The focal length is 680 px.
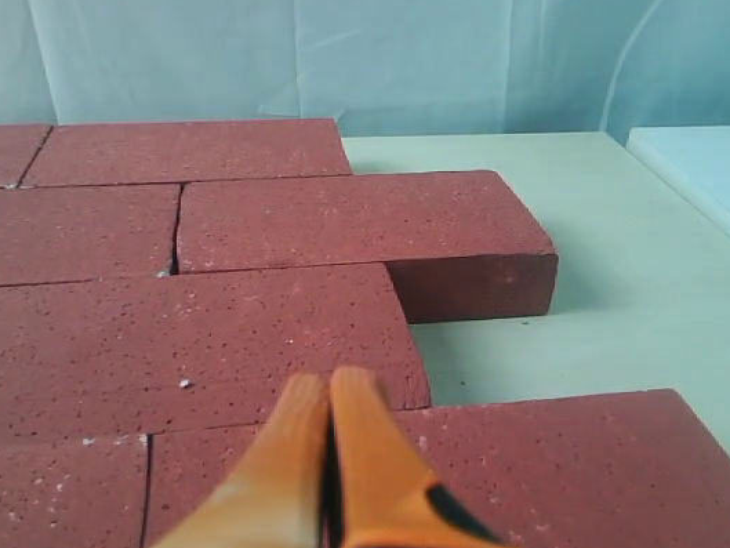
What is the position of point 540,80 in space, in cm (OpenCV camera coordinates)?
(18.4, -20.4, 71.9)

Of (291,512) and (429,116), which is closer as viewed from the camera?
(291,512)

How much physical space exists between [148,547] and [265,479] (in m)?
0.193

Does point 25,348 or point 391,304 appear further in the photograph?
point 391,304

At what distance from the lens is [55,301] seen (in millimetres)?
362

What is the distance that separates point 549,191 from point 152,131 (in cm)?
34.7

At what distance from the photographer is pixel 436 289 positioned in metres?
0.430

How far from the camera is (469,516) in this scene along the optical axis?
77 mm

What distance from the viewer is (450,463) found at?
283 millimetres

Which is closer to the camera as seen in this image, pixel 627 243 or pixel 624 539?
pixel 624 539

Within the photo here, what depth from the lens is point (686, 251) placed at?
533mm

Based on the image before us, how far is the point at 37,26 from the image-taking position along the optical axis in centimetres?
62.2

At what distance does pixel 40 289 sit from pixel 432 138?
1.433ft

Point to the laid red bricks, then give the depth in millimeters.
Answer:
[173,338], 341 millimeters

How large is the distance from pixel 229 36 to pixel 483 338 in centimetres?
40.3

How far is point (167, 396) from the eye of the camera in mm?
309

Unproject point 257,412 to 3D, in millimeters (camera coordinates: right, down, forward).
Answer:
(-48, 61, 304)

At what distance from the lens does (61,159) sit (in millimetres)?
504
